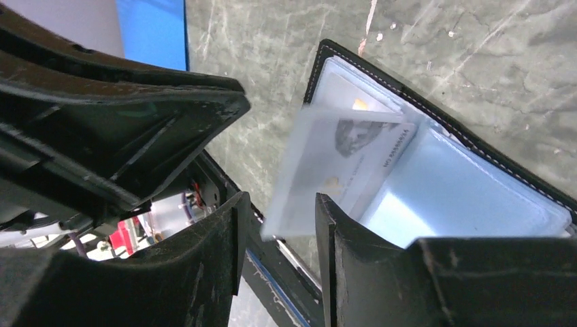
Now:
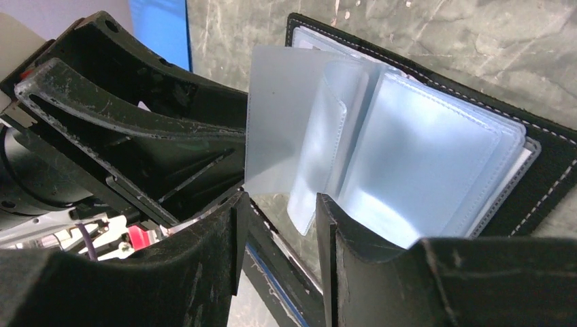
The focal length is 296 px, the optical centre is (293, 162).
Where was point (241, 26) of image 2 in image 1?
[251, 33]
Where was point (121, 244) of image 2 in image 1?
[100, 243]
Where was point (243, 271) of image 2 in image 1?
[243, 277]
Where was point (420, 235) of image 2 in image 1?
hidden
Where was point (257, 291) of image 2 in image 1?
[258, 297]
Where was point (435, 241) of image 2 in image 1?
on the gripper
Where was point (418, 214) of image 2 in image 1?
hidden
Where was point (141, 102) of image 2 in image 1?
hidden
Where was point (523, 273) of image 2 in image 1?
on the gripper
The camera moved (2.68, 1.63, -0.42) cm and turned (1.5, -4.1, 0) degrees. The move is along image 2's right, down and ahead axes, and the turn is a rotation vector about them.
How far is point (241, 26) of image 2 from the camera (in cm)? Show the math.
Same point in image 1: (251, 33)
Lens distortion: small
With the camera's turn undone = (251, 33) rotated by (-1.5, 4.1, 0) degrees = (273, 43)
Parallax in x = 273 - 241 = 32 px
Pixels from centre = 273 - 293 = -20 px
Depth = (focal length * move right - pixels from centre * move ahead) / parallax = (296 * 2.68 - (-20) * (-0.42)) / 32 = (793.28 - 8.4) / 32 = 784.88 / 32 = 24.5 cm
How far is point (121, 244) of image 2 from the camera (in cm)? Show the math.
Same point in image 1: (100, 243)
Lens distortion: small
With the camera's turn undone = (100, 243) rotated by (-1.5, 4.1, 0) degrees = (128, 248)
Parallax in x = 128 - 121 = 7 px, too small to triangulate
Depth ~ 130.5 cm
